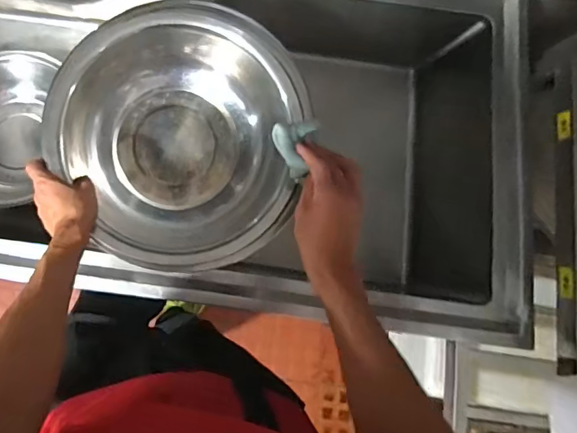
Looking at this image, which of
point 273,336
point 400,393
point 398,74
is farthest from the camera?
point 398,74

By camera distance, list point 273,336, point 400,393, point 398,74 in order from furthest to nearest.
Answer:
1. point 398,74
2. point 273,336
3. point 400,393

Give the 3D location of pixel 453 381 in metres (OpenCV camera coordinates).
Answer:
(0.302, 0.307, 1.101)

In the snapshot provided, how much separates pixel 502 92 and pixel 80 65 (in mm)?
708

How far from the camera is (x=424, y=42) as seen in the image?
104.7 centimetres

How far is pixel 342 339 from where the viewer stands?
22.30 inches

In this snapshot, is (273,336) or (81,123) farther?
(273,336)

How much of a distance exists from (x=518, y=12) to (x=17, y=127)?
42.48 inches

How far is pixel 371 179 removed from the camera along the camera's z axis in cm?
118.5

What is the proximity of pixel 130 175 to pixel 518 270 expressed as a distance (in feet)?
2.084

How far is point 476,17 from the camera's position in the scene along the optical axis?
3.088ft

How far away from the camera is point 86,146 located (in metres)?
0.680

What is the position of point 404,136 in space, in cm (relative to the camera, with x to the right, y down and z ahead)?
(24.8, -18.7, 114.0)

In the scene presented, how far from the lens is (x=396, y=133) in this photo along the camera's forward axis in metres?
1.150

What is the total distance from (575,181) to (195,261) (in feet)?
1.937

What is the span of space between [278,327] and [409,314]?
0.331 meters

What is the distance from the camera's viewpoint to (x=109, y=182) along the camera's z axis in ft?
2.321

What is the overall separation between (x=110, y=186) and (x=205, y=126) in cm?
18.3

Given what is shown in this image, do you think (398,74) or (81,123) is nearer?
(81,123)

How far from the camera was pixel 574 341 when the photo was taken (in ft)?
2.740

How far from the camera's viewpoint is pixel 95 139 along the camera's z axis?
0.686 metres

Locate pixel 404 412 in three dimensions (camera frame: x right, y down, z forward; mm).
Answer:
(102, 183, 538)

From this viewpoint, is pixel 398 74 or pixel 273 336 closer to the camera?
pixel 273 336
